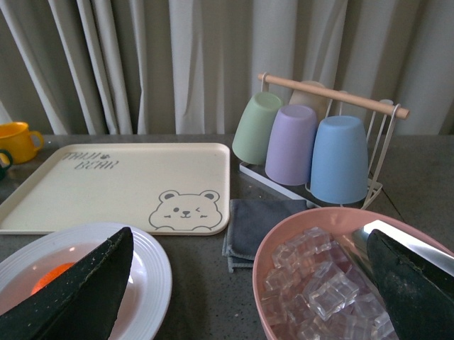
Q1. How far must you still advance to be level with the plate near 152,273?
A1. 15.9 centimetres

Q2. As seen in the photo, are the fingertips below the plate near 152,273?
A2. no

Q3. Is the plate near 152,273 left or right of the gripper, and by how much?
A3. 9.9 centimetres left

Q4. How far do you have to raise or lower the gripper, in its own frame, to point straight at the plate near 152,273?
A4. 20.6 centimetres down

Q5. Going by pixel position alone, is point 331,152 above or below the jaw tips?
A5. above

